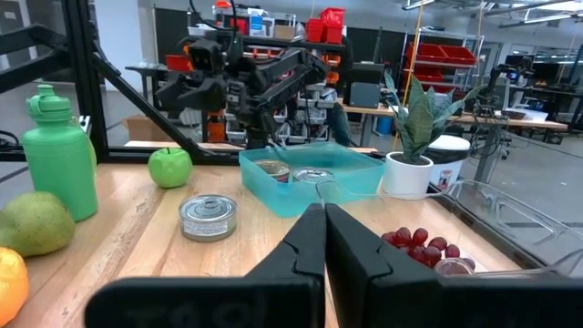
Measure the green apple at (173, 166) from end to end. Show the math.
Real size ≈ 7.5 cm
Opposite edges: (150, 171), (191, 164)
Size in pixels = sqrt((191 - 150)^2 + (171 - 164)^2) = 42 px
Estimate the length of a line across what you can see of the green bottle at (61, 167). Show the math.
Real size ≈ 19.3 cm
Opposite edges: (41, 84), (75, 220)
Size in pixels = sqrt((75 - 41)^2 + (220 - 84)^2) = 140 px
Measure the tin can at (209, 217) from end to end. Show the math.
Real size ≈ 7.8 cm
Opposite edges: (180, 217), (236, 217)
Size in pixels = 236 - 180 = 56 px
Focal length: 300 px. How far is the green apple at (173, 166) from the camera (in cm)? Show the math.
Distance from the camera = focal length * real size / size in pixels = 300 * 7.5 / 42 = 53.6 cm
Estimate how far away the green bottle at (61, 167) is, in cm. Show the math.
Distance from the camera = focal length * real size / size in pixels = 300 * 19.3 / 140 = 41.4 cm
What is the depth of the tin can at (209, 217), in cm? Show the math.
Distance from the camera = focal length * real size / size in pixels = 300 * 7.8 / 56 = 41.8 cm
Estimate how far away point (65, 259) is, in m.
0.363
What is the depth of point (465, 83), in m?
3.755
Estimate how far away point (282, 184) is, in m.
0.473
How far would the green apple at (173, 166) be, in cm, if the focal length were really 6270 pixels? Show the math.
Distance from the camera = focal length * real size / size in pixels = 6270 * 7.5 / 42 = 1119.6 cm
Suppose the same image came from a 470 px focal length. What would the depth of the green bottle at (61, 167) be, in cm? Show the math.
Distance from the camera = focal length * real size / size in pixels = 470 * 19.3 / 140 = 64.8 cm
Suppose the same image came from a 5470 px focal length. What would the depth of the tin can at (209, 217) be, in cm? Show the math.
Distance from the camera = focal length * real size / size in pixels = 5470 * 7.8 / 56 = 761.9 cm
